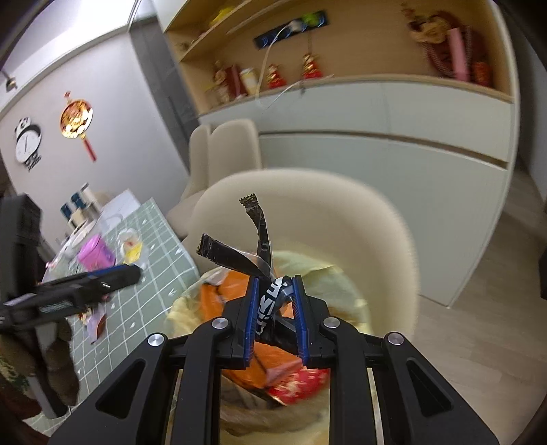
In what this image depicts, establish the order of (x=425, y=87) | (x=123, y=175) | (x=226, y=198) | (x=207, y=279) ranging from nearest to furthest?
(x=207, y=279)
(x=226, y=198)
(x=425, y=87)
(x=123, y=175)

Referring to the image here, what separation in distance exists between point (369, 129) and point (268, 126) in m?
0.488

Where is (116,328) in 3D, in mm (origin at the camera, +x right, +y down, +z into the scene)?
(-290, 180, 278)

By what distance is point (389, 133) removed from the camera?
0.552m

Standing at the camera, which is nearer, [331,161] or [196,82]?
[331,161]

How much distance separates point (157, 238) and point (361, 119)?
2.313 feet

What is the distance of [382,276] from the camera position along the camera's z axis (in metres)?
0.191

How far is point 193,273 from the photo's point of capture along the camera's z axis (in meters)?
0.348

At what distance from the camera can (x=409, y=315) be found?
178 mm

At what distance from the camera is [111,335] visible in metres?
0.267

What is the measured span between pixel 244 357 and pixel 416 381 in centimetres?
6.1

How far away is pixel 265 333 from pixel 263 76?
135.0cm

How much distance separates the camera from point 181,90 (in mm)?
1223

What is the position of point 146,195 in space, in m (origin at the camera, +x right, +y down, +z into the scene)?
(-1.384, -0.370, 1.969)

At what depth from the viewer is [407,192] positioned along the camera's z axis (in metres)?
0.632

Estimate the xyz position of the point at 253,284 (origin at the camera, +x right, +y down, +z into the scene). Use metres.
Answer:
(-0.010, 0.027, 0.103)

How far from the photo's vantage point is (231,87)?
1168mm

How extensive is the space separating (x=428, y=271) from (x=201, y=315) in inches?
36.98

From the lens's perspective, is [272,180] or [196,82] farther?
[196,82]

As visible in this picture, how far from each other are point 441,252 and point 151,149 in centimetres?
248.0

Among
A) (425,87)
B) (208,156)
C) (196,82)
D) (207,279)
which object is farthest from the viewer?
(196,82)

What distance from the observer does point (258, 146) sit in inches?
30.63

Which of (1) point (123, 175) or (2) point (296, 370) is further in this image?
(1) point (123, 175)
